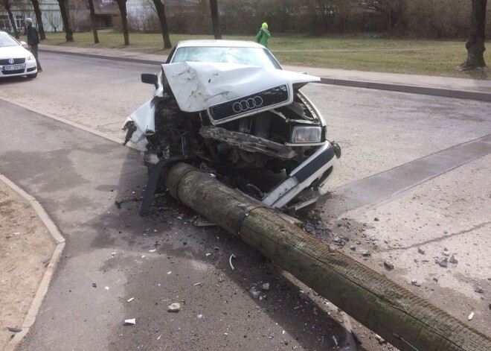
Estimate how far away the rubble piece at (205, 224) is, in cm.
459.0
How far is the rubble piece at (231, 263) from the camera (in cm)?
398.0
